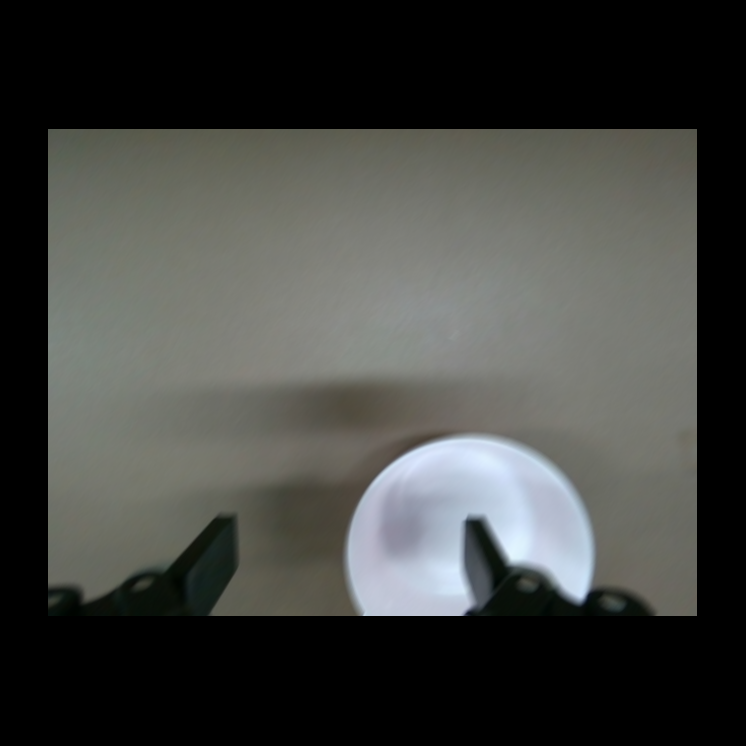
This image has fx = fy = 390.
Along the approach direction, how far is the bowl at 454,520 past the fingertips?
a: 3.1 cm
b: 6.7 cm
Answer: b
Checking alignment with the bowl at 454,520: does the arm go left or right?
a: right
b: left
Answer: a
